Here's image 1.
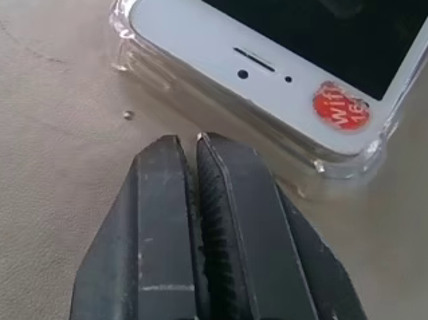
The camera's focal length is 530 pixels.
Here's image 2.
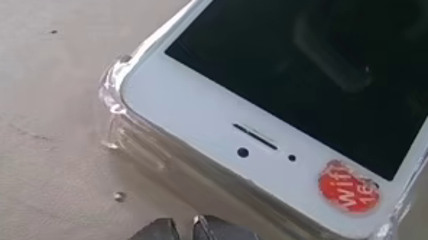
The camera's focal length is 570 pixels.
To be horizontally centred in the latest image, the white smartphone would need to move left.
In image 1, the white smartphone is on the right.
